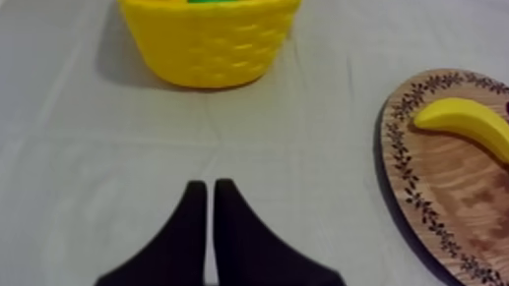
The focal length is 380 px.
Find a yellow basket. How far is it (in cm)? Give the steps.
Location: (208, 43)
Opposite edges: (123, 13), (293, 13)
Size in pixels = 293 − 123 = 170 px
Actual size ≈ 17.3 cm
Distance = focal length × actual size / size in pixels = 380 × 17.3 / 170 = 38.7 cm
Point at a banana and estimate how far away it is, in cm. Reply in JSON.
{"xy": [454, 115], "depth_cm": 35.7}
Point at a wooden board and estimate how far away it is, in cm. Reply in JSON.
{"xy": [458, 192], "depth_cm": 32.0}
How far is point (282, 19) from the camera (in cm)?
37.2
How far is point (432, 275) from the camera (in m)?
0.27
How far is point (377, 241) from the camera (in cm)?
29.5
